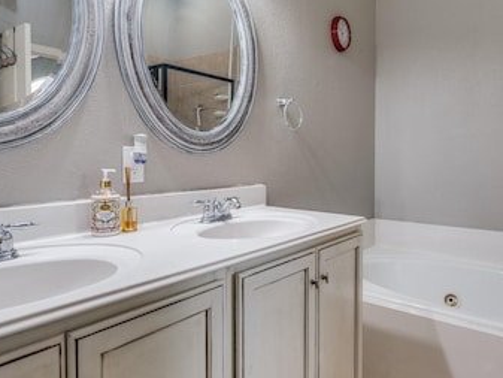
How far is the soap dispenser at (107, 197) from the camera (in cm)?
106.4
